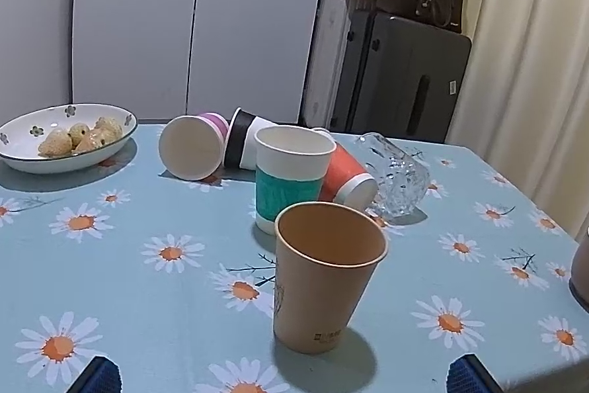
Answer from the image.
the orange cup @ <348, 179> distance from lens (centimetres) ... 41.3
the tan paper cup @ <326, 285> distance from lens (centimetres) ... 23.8
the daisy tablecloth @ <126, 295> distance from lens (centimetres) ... 30.1
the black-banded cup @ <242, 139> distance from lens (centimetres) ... 46.4
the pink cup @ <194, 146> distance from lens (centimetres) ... 44.8
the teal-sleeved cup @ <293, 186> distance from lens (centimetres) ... 36.0
